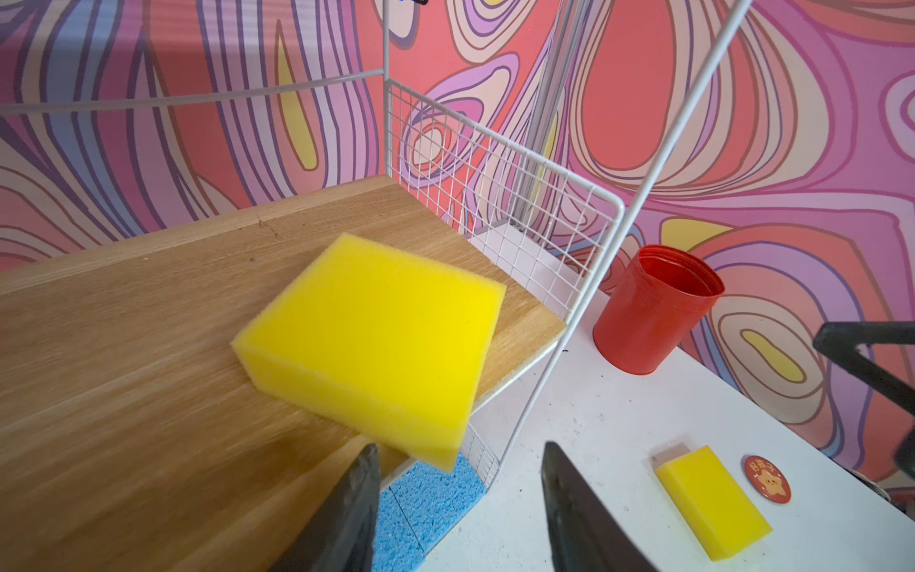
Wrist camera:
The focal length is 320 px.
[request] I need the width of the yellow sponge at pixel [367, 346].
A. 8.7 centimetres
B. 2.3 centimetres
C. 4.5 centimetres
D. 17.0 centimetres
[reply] A.
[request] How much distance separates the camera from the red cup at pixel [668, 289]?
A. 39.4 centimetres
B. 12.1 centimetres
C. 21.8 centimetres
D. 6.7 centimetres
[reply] A.
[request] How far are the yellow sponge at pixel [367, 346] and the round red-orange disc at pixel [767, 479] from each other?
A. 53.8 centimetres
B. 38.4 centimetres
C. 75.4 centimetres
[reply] A.
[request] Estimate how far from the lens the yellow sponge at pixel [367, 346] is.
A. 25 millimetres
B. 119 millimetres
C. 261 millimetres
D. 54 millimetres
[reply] B.
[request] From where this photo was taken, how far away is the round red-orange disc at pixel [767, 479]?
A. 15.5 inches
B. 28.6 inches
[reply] A.
